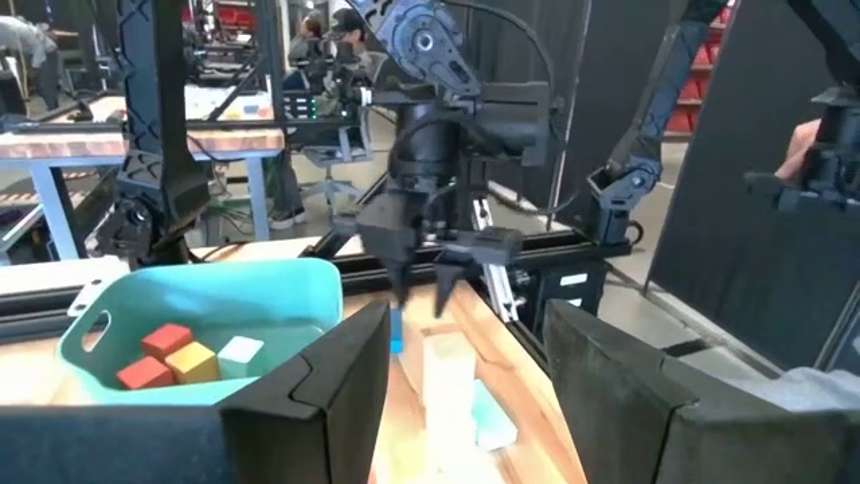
Could the gripper sweep through the whole right half of the photo and hit the yellow block at pixel [192, 363]?
[a] no
[b] yes
[a]
If the blue block at pixel [497, 429] is pushed straight away from the red block at pixel [148, 374], which way does the blue block at pixel [497, 429] slide in the image, left or right?
[a] left
[b] right
[b]
Swiping the blue block at pixel [497, 429] toward the gripper: right or left, from the camera's view?
[a] left
[b] right
[a]
